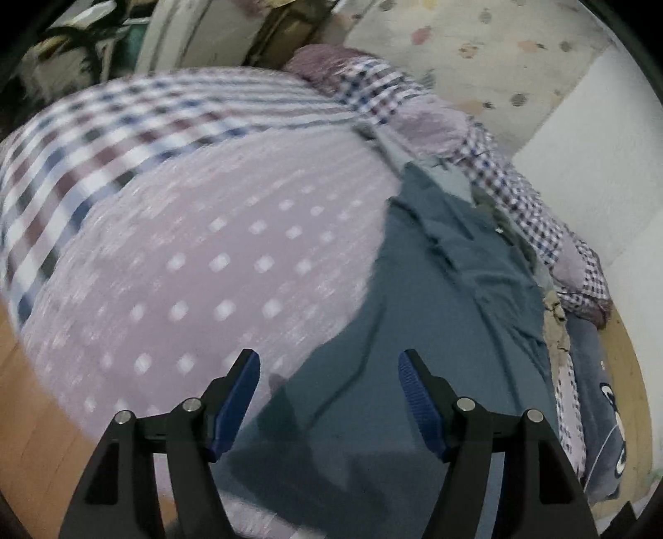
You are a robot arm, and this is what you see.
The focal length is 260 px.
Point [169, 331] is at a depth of 125 mm.
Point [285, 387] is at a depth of 137 mm.
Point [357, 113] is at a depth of 631 mm.
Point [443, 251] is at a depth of 283 mm.
